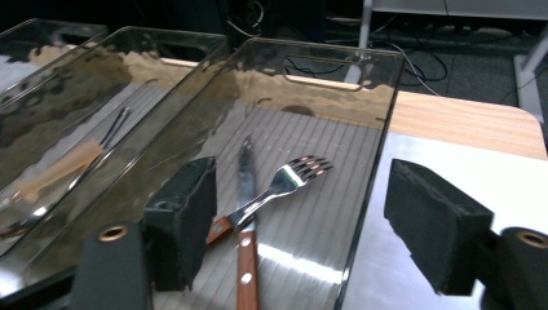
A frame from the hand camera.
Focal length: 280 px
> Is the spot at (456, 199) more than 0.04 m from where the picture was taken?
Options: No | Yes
Yes
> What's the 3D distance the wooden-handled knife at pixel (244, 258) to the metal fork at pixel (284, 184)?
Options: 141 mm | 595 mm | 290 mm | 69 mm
69 mm
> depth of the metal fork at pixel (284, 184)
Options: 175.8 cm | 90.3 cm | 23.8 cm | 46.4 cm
23.8 cm
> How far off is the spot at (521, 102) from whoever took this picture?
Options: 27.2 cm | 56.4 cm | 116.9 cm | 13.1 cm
116.9 cm
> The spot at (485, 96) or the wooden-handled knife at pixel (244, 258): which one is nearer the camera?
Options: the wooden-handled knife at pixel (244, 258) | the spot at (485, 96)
the wooden-handled knife at pixel (244, 258)
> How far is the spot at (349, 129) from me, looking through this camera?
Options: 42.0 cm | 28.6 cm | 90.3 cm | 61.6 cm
28.6 cm
